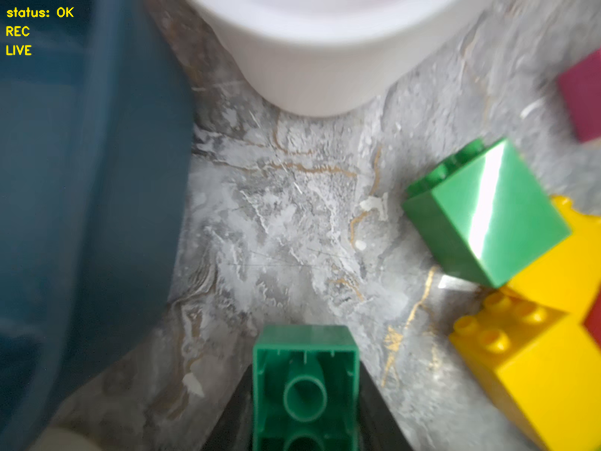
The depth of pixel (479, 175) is 8.6 centimeters.
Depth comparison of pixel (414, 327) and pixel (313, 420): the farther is pixel (414, 327).
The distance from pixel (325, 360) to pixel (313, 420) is 1.7 centimeters.
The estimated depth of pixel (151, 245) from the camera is 8.8 centimeters.
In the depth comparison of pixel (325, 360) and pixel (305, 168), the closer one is pixel (325, 360).
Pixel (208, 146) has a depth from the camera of 12.4 centimeters.
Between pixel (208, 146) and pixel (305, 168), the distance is 4.8 centimeters.
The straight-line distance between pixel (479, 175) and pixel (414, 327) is 6.7 centimeters.
